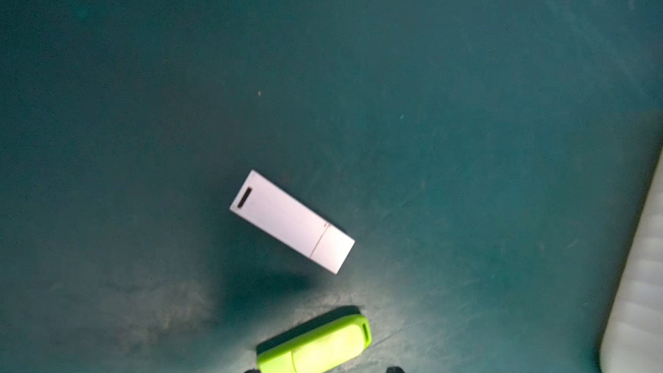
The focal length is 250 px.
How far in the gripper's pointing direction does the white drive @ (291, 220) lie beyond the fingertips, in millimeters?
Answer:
38
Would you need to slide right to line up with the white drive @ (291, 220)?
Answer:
No
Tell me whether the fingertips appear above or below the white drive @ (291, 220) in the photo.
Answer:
Below
